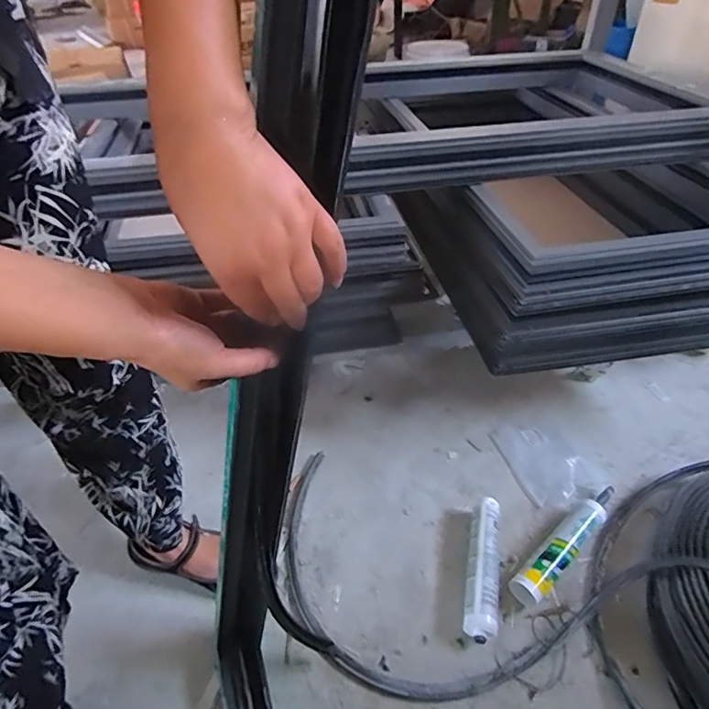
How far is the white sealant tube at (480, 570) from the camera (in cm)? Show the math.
Edges: (483, 497), (479, 643)
True size: about 23.6 cm
Apparent size = sqrt((483 - 479)^2 + (643 - 497)^2) = 146 px
Focal length: about 510 px
Distance = focal length * true size / apparent size = 510 * 23.6 / 146 = 82.4 cm
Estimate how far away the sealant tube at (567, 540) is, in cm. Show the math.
Edges: (611, 486), (517, 600)
True size: about 24.8 cm
Apparent size = sqrt((611 - 517)^2 + (600 - 486)^2) = 148 px
Distance = focal length * true size / apparent size = 510 * 24.8 / 148 = 85.5 cm
